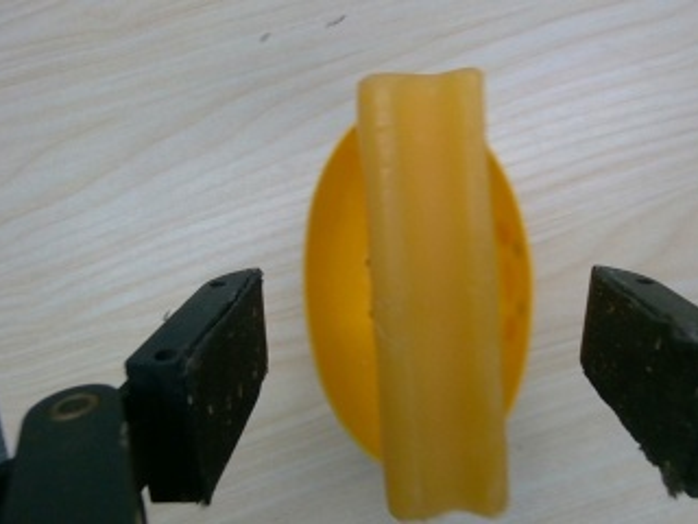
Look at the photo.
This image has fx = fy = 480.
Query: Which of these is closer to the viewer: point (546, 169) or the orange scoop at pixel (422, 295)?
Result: The orange scoop at pixel (422, 295)
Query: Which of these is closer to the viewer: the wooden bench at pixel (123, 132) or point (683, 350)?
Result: Point (683, 350)
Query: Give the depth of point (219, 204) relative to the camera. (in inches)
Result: 8.5 inches
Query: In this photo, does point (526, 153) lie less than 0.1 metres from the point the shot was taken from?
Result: No
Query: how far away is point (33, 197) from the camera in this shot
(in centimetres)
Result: 22.1 centimetres
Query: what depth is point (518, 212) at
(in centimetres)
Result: 15.8 centimetres
